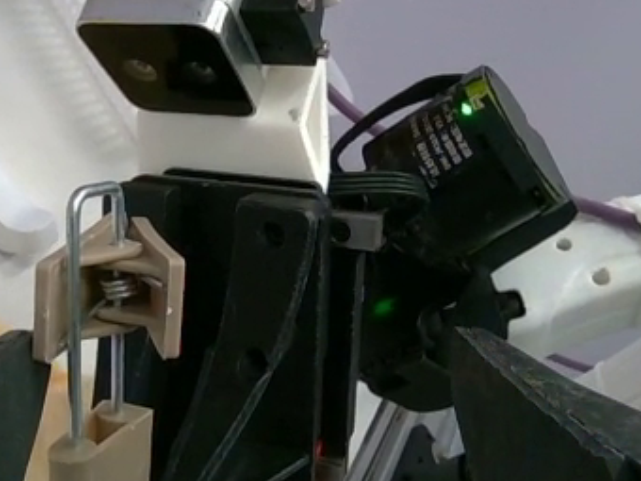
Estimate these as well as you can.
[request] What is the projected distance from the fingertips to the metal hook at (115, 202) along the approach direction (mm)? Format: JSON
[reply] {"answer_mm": 29}
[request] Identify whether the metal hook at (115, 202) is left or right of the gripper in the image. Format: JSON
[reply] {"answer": "left"}
